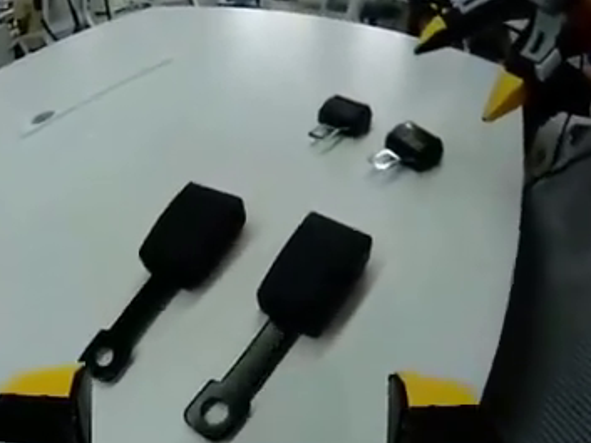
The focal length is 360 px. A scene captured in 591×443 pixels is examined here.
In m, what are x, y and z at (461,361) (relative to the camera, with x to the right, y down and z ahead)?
(0.110, 0.090, 0.201)

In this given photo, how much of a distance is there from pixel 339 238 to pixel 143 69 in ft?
1.564

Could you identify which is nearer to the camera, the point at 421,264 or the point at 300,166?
the point at 421,264

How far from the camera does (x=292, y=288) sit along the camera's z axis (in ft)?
0.674

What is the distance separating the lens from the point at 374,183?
1.050ft

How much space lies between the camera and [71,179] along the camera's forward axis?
1.000 ft

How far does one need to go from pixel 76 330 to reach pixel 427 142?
13.52 inches

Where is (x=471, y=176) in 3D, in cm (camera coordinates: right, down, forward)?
(18.4, -4.4, 33.7)

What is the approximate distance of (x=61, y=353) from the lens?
18.4 cm

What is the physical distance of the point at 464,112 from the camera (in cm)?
43.9

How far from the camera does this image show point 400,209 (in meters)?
0.296

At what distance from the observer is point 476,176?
0.337 meters

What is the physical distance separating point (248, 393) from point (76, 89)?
0.536 meters

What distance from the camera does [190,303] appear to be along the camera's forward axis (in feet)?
0.731

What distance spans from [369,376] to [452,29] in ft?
1.004

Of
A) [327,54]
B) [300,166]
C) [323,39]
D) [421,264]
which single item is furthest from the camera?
[323,39]

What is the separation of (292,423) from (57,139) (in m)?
0.405

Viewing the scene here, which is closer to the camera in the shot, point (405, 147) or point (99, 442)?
point (99, 442)

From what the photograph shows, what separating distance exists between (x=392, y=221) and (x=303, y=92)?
240mm

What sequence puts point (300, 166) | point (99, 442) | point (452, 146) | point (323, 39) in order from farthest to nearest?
point (323, 39)
point (452, 146)
point (300, 166)
point (99, 442)

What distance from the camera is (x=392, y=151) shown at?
0.348 m

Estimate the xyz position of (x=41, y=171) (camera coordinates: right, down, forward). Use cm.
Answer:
(-27.6, -5.3, 31.4)

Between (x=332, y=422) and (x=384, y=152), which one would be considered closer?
(x=332, y=422)
